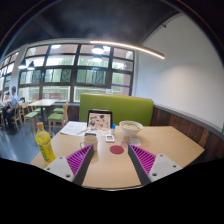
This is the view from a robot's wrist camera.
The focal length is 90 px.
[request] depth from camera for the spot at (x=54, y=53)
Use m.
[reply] 2.25 m
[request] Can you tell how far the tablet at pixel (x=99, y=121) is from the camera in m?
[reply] 0.86 m
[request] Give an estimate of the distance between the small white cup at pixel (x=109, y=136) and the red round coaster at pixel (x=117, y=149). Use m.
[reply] 0.17 m
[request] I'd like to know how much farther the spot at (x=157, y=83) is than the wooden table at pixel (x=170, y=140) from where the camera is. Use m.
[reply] 1.17 m
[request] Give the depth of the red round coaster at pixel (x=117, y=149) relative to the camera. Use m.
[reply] 0.52 m
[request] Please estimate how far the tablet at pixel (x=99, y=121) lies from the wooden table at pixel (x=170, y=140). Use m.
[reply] 0.72 m
